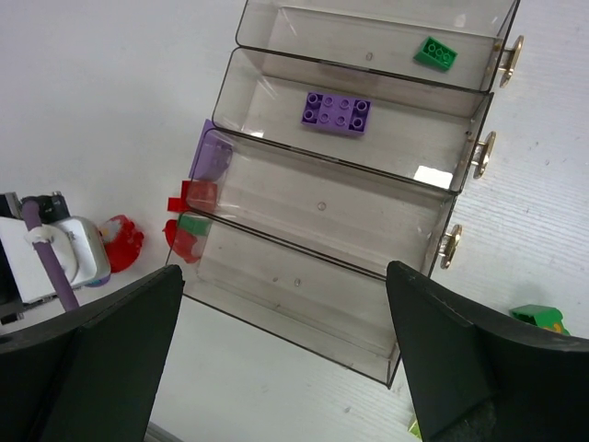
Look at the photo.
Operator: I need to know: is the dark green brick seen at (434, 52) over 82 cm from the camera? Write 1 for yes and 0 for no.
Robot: 0
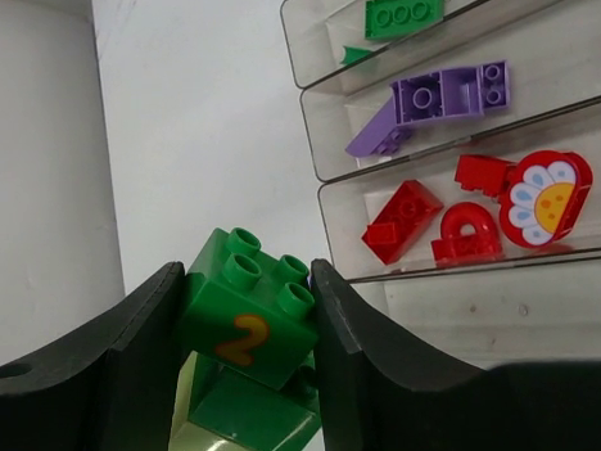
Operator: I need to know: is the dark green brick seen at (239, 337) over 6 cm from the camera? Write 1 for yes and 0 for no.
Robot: 1
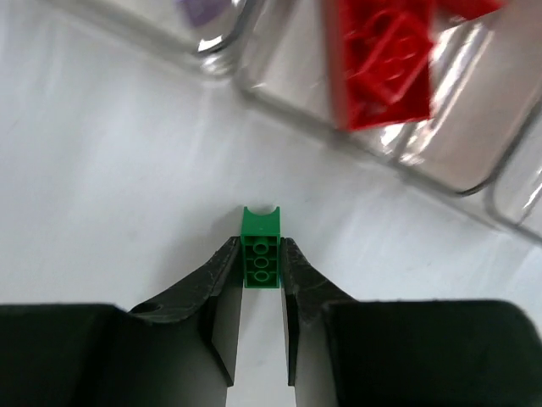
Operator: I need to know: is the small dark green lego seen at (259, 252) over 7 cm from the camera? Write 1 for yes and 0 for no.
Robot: 1
